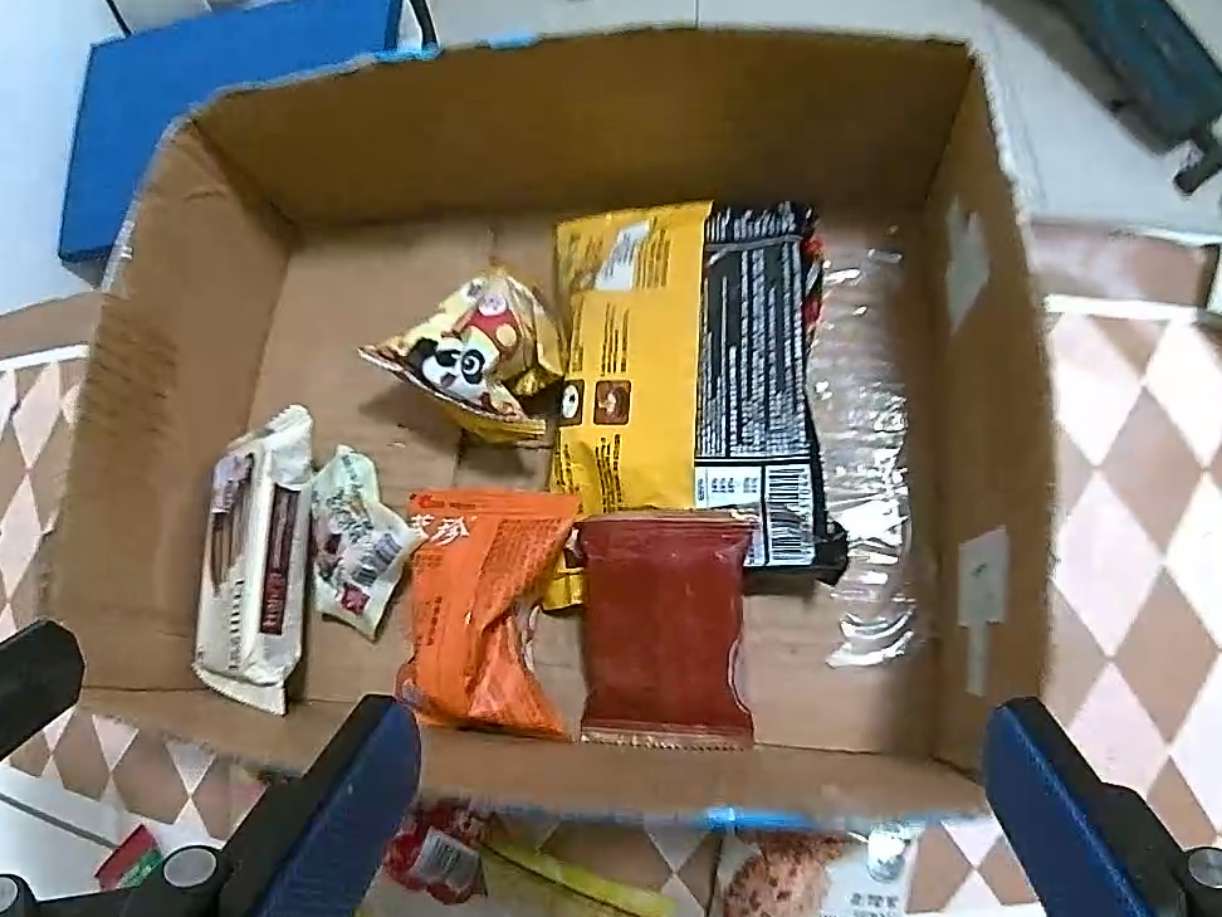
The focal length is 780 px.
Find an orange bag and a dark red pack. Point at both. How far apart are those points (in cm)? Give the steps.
Orange bag: pixel (479, 608), depth ≈ 25.4 cm
Dark red pack: pixel (668, 633), depth ≈ 26.5 cm
Offset across the image ≈ 6.4 cm
Depth offset = 26.5 - 25.4 = 1.1 cm
Distance = √(offset across the image² + depth offset²) = √(6.4² + 1.1²) = 6.5 cm
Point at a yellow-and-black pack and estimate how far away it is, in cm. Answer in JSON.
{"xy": [693, 356], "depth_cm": 27.8}
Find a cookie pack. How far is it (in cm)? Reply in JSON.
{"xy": [806, 910], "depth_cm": 25.2}
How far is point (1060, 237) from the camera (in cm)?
33.0
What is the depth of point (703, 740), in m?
0.274
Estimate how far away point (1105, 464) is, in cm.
30.3
